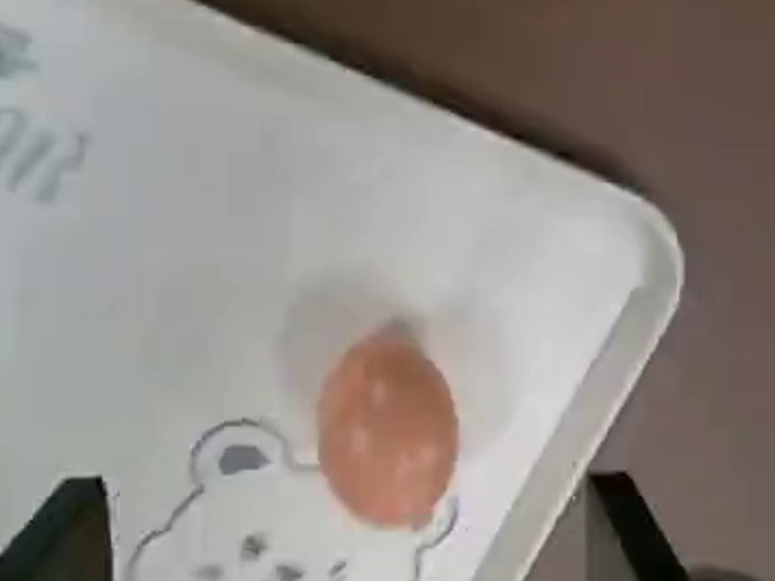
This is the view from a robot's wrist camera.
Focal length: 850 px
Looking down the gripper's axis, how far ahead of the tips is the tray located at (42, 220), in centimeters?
8.9
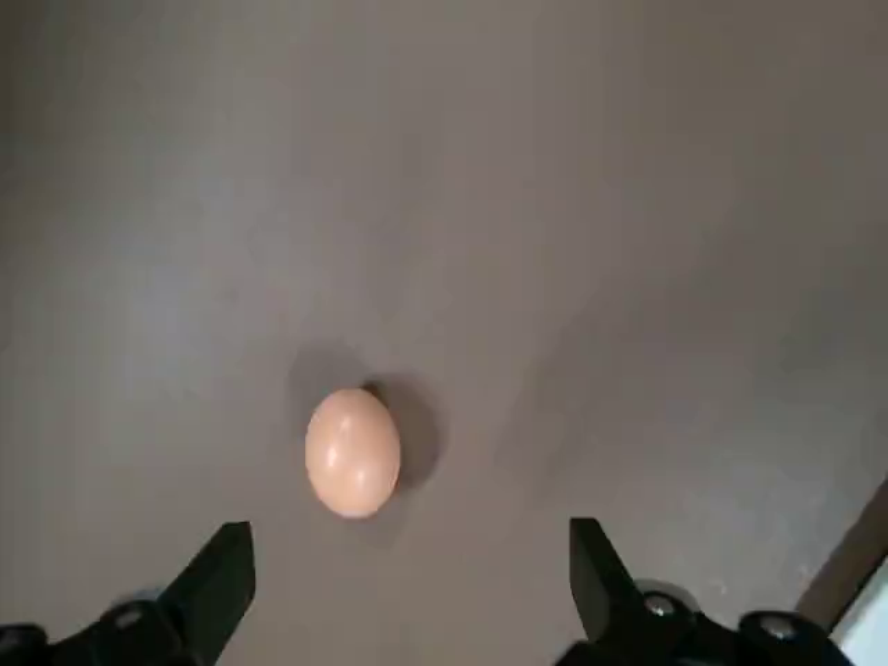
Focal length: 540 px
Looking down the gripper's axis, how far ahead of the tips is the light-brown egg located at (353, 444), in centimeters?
6.8
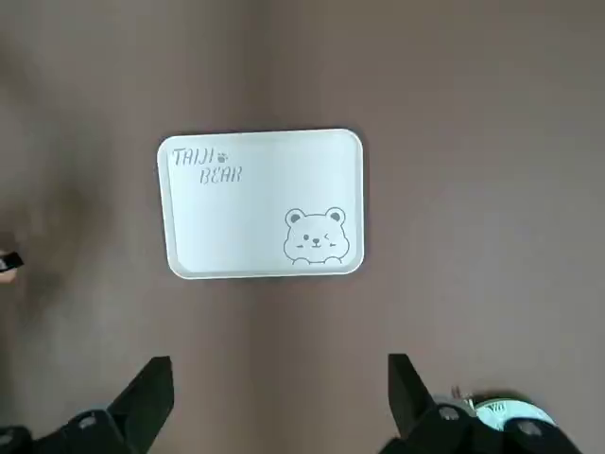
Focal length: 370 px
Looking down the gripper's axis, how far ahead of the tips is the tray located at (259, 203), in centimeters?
41.6
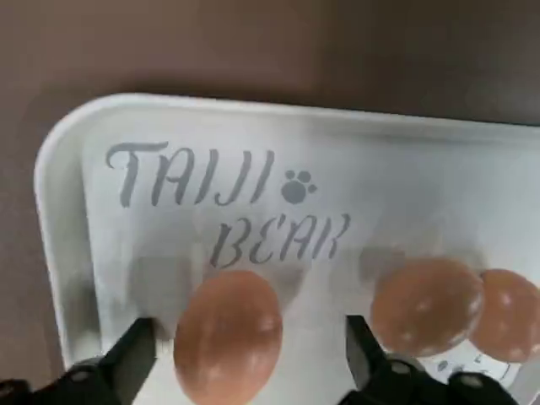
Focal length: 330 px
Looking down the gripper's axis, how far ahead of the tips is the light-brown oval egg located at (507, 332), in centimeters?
1.7
